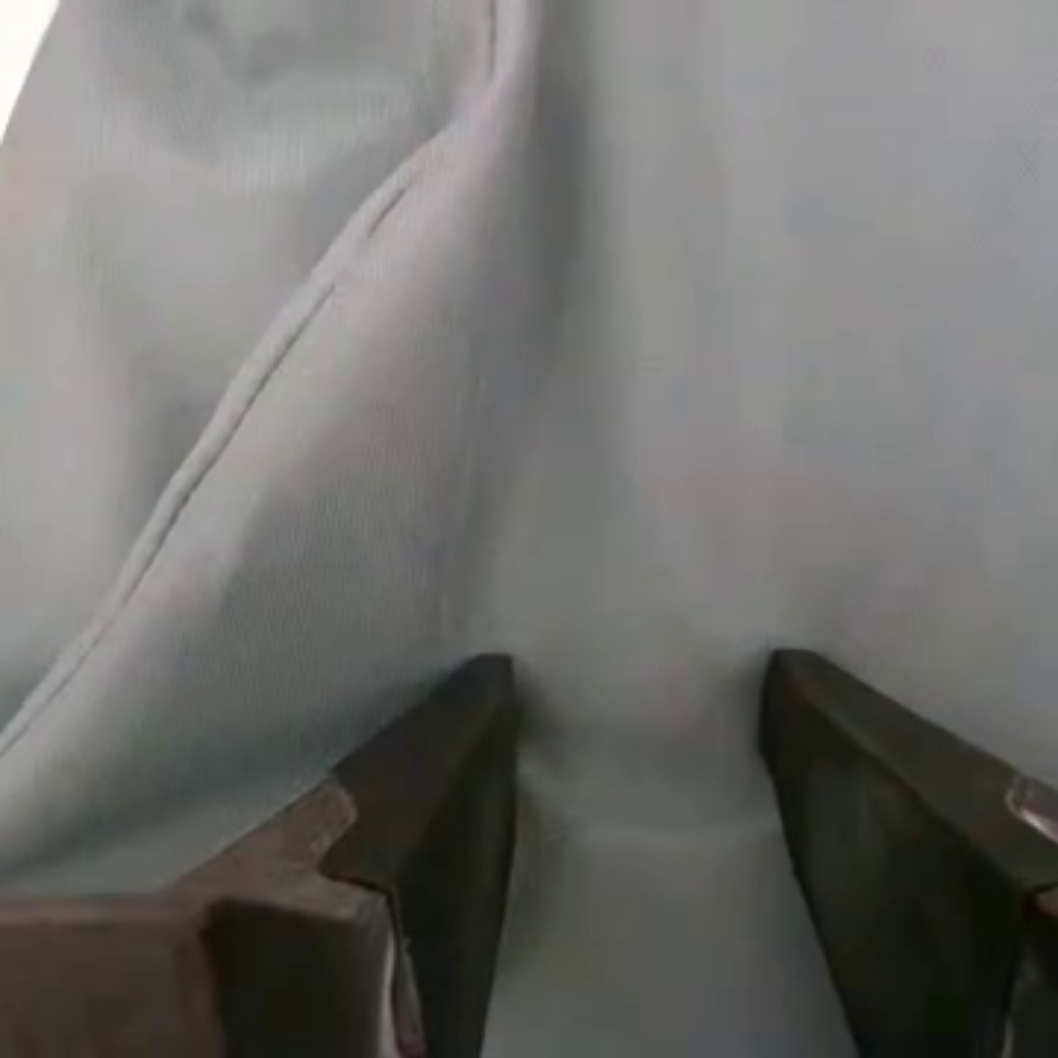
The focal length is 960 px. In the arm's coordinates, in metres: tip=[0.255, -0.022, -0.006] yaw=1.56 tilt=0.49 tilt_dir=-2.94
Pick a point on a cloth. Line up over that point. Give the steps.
Cloth: at (618, 747)
Spot straight below the gripper: (642, 705)
Offset right in the picture ≈ -0.003 m
Offset up in the picture ≈ -0.005 m
Picture right, in the arm's axes = (cos(yaw), sin(yaw)) = (cos(1.56), sin(1.56)) = (0.011, 1.000)
Picture up, in the arm's axes = (-sin(yaw), cos(yaw)) = (-1.000, 0.011)
Move = offset right × picture right + offset up × picture up = -0.003 × (0.011, 1.000) + (-0.005) × (-1.000, 0.011) = (0.005, -0.003) m
New position = tip + move = (0.255, -0.022) + (0.005, -0.003) = (0.260, -0.025) m
Length of the move = √(0.005² + (-0.003)²) = 0.006 m
Already lined up (within 0.02 m)? 0.006 < 0.02, so yes
